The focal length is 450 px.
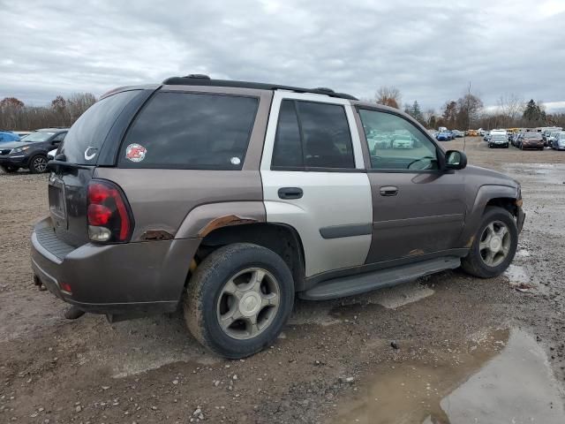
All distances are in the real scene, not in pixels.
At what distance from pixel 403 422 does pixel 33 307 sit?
3240mm

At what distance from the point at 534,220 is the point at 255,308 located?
682 cm

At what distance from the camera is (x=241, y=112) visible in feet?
10.7

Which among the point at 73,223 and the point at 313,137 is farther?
the point at 313,137

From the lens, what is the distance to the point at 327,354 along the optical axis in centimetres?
330

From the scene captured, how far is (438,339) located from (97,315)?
2805 mm

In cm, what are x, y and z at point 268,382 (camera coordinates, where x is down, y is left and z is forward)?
(111, 9, 295)

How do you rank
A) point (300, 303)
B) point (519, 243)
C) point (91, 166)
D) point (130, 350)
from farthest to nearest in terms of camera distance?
1. point (519, 243)
2. point (300, 303)
3. point (130, 350)
4. point (91, 166)

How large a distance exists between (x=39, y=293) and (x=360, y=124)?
3.36 meters

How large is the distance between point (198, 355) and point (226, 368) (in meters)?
0.29

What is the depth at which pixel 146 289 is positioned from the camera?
2834 millimetres

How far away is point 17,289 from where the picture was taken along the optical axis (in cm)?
441

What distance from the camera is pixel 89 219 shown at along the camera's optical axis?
2.72 metres

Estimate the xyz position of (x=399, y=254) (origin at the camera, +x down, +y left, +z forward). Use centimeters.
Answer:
(38, -105, 406)

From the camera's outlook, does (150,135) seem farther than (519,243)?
No

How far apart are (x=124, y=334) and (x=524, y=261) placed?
15.5 feet

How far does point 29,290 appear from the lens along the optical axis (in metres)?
4.40

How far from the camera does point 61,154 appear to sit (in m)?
3.40

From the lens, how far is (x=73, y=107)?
53.2 m

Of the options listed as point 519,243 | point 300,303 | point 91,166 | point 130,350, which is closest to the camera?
point 91,166

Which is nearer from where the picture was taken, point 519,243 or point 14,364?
point 14,364

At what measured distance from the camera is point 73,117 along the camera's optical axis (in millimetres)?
48250

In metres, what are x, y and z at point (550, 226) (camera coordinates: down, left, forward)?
(0.24, -4.47, 7.59)
